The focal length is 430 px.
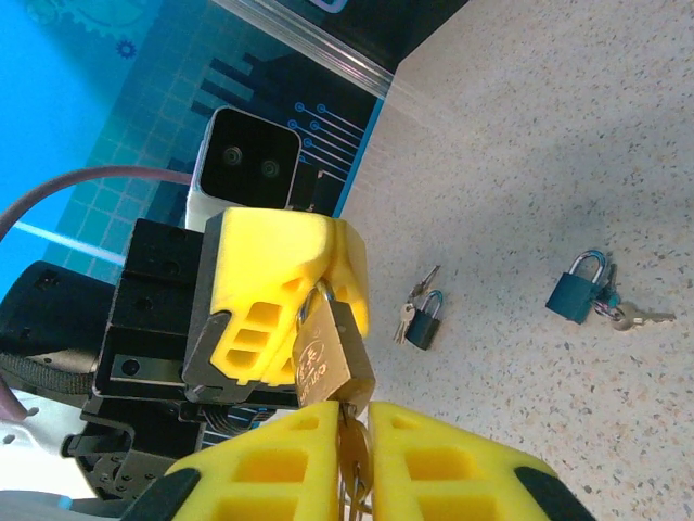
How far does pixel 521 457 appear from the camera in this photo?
6.6 centimetres

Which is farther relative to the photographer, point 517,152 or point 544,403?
point 517,152

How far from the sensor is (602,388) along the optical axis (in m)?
0.216

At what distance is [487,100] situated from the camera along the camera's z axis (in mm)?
436

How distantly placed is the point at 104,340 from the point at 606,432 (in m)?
0.228

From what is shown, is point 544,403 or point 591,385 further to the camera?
point 544,403

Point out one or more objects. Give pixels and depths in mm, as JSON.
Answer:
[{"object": "key", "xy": [352, 440], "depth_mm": 85}]

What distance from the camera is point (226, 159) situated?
192mm

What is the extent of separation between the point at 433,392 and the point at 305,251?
25.9cm

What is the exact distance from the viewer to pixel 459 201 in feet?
1.345

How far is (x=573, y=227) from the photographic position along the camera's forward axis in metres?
0.273

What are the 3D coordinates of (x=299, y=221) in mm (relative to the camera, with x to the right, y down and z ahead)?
(-13, -12, 116)

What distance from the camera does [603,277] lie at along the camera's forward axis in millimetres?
236

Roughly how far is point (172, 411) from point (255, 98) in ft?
2.219

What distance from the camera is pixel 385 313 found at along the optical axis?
0.457m

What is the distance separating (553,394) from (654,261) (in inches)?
3.50

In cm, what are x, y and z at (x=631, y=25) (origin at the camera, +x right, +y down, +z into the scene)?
(19.8, -16.8, 29.4)

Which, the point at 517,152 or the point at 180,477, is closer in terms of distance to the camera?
the point at 180,477
